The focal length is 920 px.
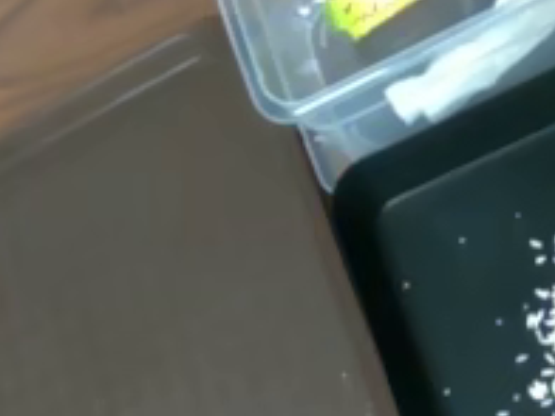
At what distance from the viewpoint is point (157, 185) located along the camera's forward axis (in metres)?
0.557

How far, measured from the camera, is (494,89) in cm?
46.4

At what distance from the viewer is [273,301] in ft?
1.642

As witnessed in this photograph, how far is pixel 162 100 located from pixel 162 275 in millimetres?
110

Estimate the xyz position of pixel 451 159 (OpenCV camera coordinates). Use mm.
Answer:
(91, -25, 474)

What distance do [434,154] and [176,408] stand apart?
0.643 feet

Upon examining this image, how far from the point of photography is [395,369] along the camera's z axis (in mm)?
449

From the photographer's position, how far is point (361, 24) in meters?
0.505

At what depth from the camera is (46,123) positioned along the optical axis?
1.979ft

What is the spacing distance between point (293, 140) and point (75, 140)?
0.494ft

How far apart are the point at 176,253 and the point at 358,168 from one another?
12.6cm

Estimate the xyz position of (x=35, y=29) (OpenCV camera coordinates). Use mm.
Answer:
(-157, -117, 641)

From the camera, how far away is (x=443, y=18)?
49.7 centimetres

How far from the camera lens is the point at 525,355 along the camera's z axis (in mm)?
433

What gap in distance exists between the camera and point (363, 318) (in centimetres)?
45.5

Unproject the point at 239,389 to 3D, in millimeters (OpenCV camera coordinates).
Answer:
(-19, 97, 494)

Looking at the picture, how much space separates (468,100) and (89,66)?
260 millimetres
